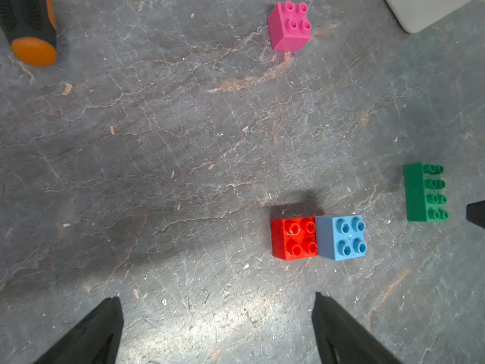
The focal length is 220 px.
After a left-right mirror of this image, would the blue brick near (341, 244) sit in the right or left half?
left
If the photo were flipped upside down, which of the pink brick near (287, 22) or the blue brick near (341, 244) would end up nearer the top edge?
the blue brick
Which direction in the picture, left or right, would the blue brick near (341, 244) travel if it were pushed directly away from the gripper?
right
